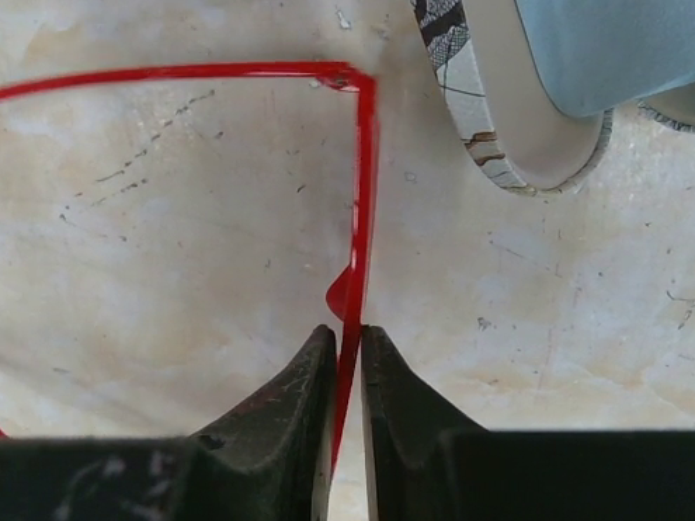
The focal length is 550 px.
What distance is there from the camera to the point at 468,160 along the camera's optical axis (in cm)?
15.7

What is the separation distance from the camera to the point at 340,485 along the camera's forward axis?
20.2cm

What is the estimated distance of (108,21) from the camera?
0.158 meters

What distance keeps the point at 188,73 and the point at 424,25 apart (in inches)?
3.32

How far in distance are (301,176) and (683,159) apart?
0.355ft

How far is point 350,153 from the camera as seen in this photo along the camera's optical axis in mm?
161

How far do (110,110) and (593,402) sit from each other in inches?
6.99

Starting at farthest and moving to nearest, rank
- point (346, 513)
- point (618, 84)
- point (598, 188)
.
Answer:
point (346, 513) > point (598, 188) > point (618, 84)

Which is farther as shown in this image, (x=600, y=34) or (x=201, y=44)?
(x=201, y=44)

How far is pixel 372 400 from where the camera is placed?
0.093 m

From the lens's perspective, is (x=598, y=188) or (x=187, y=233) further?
(x=187, y=233)

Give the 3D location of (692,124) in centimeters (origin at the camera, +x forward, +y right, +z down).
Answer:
(12.6, 8.2, -3.2)

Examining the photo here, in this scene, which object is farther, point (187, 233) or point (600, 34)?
point (187, 233)

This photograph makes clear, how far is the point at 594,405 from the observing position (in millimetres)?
177

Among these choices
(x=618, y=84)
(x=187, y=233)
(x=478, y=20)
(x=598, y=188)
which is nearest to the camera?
(x=478, y=20)

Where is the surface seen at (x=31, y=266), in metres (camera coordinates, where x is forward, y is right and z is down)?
(0.189, -0.107, 0.002)

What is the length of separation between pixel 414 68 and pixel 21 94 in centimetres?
11.9

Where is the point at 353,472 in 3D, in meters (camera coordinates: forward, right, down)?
(0.199, 0.002, 0.077)

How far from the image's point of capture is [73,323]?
19.4 centimetres

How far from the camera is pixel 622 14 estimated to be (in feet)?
0.386

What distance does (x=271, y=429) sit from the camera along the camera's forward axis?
0.080 meters

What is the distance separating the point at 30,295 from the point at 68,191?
4.3 cm

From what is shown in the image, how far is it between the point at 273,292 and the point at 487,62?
0.340ft
